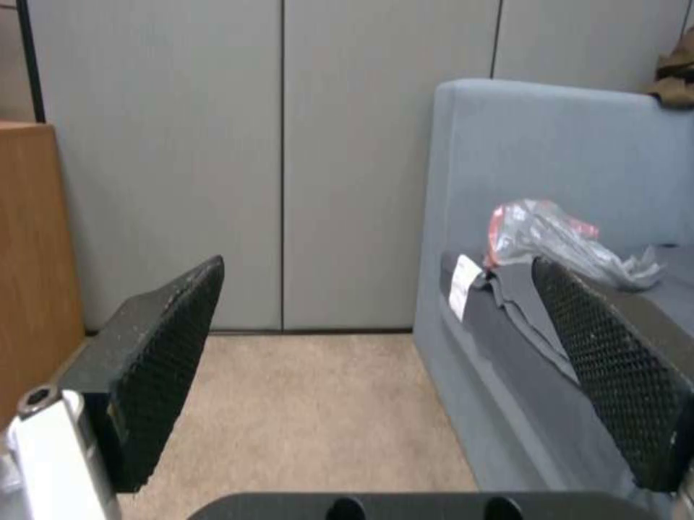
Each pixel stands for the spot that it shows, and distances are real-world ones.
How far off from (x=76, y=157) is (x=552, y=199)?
1.262 meters

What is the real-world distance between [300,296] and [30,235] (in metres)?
0.677

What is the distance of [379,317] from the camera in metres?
1.198

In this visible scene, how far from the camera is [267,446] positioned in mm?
782

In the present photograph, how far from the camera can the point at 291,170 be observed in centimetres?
102.0

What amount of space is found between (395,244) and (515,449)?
24.85 inches

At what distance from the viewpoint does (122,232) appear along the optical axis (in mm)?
1007

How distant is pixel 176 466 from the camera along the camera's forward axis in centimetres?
71.7

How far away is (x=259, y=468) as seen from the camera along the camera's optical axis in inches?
28.87

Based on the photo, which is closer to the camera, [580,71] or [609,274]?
[609,274]

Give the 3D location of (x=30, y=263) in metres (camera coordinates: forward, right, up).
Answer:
(0.803, -0.726, -0.009)

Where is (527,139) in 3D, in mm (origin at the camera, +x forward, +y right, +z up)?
(895, 452, 228)

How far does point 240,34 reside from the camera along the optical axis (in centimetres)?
90.4

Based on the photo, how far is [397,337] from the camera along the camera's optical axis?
1207 millimetres

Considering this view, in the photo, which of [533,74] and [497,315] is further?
[533,74]

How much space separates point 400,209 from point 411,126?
0.188 m

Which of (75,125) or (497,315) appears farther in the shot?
(75,125)

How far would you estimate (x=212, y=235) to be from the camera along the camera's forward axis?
104.6 centimetres

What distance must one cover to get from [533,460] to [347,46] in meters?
0.823

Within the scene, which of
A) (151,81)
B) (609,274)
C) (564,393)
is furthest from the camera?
(151,81)

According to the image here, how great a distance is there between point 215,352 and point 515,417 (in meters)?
0.827

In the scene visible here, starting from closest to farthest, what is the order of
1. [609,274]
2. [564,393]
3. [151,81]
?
[564,393]
[609,274]
[151,81]

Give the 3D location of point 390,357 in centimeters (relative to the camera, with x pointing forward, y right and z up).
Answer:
(110.7, 13.1, -23.2)
